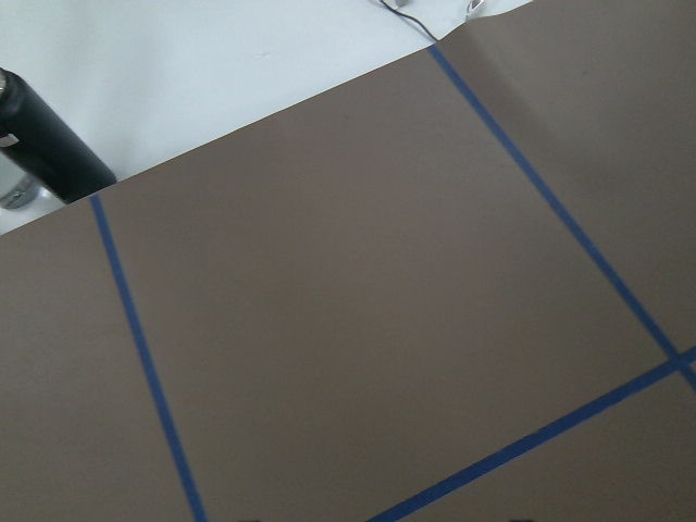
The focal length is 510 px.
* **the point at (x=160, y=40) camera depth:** 745 mm
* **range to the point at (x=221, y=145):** 534 mm
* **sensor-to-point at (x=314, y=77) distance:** 689 mm
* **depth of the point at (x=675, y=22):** 543 mm
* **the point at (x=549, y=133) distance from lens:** 502 mm
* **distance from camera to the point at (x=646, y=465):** 376 mm
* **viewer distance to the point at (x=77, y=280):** 486 mm
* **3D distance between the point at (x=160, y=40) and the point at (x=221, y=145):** 327 mm
